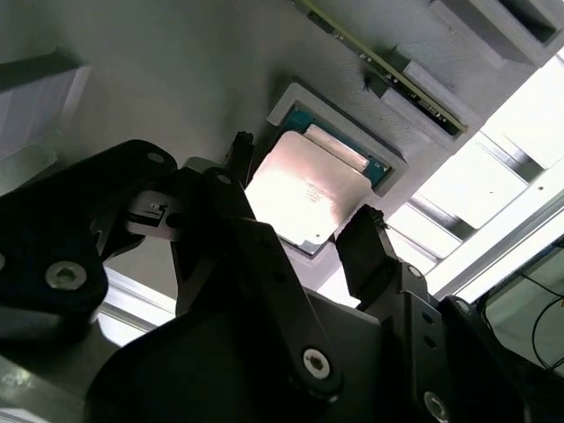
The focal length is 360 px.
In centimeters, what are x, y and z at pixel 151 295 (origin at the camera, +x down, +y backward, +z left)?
(5.0, -20.8, 7.7)

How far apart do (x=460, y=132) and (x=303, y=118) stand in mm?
55

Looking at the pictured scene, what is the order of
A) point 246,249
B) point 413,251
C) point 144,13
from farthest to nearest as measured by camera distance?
point 413,251 > point 144,13 > point 246,249

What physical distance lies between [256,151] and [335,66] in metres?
0.05

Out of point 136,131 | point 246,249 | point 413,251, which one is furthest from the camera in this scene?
point 413,251

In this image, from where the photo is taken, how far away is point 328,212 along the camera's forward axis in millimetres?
150

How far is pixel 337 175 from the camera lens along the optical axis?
142 mm

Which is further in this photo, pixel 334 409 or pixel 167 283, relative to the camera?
pixel 167 283

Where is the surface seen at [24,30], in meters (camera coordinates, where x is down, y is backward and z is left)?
(-0.068, -0.131, 0.096)

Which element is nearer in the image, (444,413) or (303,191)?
(444,413)

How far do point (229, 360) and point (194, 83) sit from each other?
110mm

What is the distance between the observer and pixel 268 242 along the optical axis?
89 mm

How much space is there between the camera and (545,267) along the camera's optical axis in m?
1.05

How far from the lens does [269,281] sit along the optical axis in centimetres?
7.6

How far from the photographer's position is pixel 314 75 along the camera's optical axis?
0.14 meters

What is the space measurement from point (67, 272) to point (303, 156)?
94 mm

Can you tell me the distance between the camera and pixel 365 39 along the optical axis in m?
0.13

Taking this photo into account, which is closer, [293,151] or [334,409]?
[334,409]

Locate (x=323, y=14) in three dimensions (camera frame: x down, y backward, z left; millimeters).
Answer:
(-65, -117, -14)

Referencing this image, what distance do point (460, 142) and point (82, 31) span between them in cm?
15.1

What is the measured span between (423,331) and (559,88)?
4.91 inches

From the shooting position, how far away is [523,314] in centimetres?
116.2

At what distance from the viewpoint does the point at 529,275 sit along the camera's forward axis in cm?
107.4
